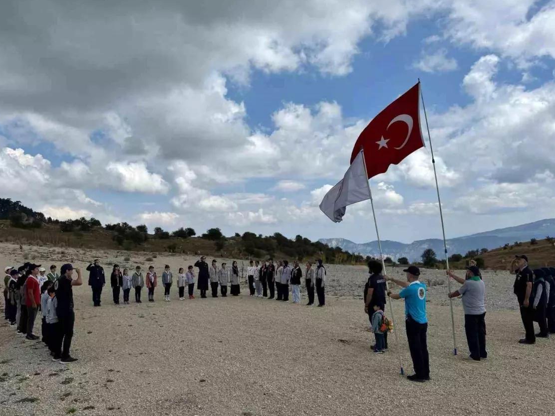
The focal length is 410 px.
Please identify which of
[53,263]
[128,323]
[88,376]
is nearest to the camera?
[88,376]

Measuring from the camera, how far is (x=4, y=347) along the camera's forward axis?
9.39 metres

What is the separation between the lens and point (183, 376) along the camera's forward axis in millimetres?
7133

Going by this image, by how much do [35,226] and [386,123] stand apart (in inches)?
2598

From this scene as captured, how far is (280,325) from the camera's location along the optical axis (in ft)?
38.9

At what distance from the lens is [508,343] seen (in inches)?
373

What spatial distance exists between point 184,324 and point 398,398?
760 centimetres

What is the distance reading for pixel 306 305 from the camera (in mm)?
16440

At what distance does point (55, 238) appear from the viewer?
4960 cm

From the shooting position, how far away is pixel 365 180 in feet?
27.8

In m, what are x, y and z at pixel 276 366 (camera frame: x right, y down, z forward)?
(-0.02, 3.01, 7.73)

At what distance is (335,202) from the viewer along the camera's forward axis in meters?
9.09

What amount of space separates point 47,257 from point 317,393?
3101 cm

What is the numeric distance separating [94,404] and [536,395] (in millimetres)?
6591

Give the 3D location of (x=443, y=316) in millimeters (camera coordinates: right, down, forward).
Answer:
(5393, 3531, 13271)

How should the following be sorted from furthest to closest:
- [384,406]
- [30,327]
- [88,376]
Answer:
[30,327]
[88,376]
[384,406]

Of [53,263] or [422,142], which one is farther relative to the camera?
[53,263]

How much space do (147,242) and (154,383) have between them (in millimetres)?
57184

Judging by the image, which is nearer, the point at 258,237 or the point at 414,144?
the point at 414,144

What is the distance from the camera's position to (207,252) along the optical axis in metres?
52.1

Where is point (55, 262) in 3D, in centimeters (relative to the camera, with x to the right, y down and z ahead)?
(-1612, 398, 2953)

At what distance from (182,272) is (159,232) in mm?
57476

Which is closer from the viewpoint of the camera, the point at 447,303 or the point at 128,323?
the point at 128,323
